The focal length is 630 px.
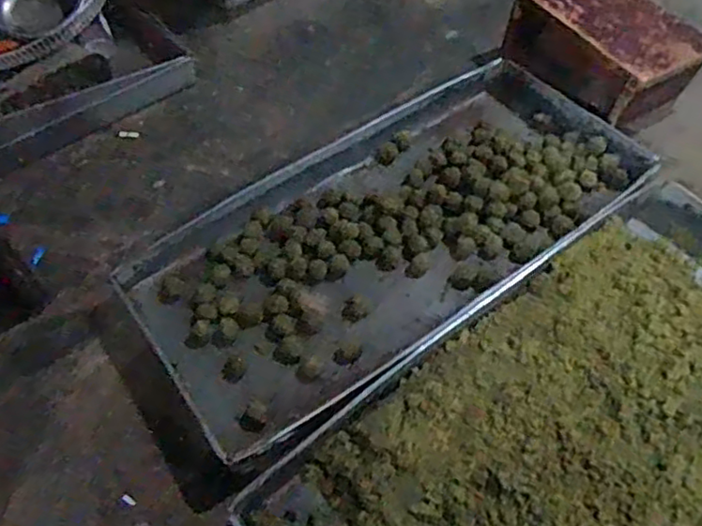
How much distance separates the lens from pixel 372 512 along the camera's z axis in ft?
2.408

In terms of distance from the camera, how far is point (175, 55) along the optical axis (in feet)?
3.820

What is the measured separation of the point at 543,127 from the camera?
1136 mm

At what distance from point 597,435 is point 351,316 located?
0.349 m

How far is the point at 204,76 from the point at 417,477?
834mm

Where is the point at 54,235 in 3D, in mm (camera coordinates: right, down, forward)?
(-462, -42, 962)

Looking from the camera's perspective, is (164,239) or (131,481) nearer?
(131,481)

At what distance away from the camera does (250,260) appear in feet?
3.123

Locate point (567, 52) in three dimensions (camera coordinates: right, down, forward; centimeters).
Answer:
(39.8, -38.8, 116.5)

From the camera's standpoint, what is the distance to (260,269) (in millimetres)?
940

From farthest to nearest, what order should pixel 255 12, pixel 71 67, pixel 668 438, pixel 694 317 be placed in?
pixel 255 12
pixel 71 67
pixel 694 317
pixel 668 438

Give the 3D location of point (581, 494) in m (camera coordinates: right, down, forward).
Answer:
(0.264, 0.266, 0.752)

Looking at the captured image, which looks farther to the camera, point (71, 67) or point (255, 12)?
point (255, 12)

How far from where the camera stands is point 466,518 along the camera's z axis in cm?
73.0

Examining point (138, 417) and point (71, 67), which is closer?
point (138, 417)

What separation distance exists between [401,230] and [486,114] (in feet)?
1.028

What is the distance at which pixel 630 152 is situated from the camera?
3.387ft

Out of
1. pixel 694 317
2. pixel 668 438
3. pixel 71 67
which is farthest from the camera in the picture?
pixel 71 67

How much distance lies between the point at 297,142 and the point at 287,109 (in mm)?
79

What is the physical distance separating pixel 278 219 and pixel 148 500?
1.445 ft

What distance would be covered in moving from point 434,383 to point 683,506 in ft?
1.001

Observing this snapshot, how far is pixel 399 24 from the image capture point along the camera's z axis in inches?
51.94

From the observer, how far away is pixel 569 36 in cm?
115.7
